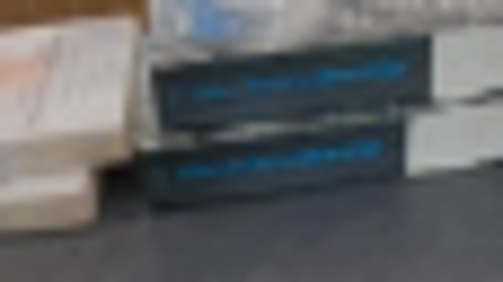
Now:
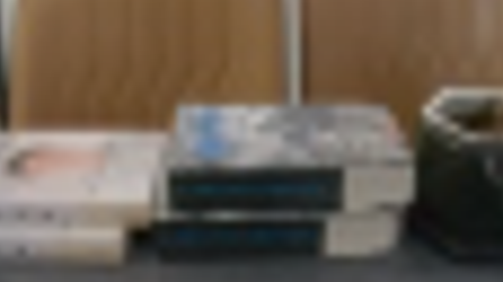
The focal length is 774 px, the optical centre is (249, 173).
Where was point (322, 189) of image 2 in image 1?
[399, 71]
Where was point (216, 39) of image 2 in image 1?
out of view
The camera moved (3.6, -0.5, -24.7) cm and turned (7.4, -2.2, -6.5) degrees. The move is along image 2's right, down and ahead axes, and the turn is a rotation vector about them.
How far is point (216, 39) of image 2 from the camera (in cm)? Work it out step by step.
Match in image 1: out of view, so can't triangulate
Depth: about 110.9 cm
